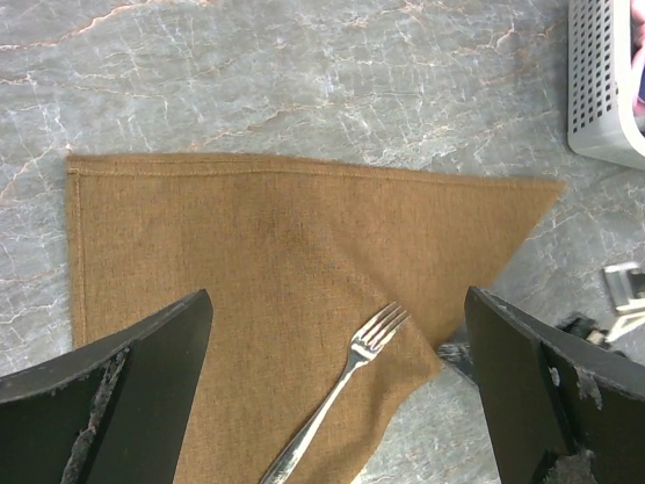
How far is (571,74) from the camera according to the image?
19.25 inches

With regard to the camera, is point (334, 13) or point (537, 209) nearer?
point (334, 13)

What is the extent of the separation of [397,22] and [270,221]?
24.1cm

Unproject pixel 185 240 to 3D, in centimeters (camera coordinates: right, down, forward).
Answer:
(-10.9, -0.1, 36.5)

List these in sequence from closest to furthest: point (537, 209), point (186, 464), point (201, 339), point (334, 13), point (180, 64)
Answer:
point (201, 339) → point (186, 464) → point (180, 64) → point (334, 13) → point (537, 209)

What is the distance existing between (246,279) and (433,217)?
18.5cm

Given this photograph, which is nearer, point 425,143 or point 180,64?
point 180,64

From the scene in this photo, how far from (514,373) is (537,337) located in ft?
0.04

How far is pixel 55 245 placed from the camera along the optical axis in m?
0.34

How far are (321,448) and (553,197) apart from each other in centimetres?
34.9

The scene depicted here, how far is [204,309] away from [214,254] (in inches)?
9.06

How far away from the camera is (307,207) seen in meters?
0.40

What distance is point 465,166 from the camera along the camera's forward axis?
0.45 m

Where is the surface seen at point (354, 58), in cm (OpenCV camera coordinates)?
(3.0, -17.4, 43.0)

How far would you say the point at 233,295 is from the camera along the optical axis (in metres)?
0.37

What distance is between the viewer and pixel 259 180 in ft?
1.27

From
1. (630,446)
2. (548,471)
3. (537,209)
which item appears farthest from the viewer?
(537,209)

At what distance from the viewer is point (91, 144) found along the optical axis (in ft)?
1.17

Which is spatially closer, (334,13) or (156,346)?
(156,346)

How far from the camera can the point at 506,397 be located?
111 mm

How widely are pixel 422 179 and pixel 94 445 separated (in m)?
0.39

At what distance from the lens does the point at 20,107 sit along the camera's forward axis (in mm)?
345

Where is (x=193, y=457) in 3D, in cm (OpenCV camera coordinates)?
(-9.8, 16.4, 34.8)
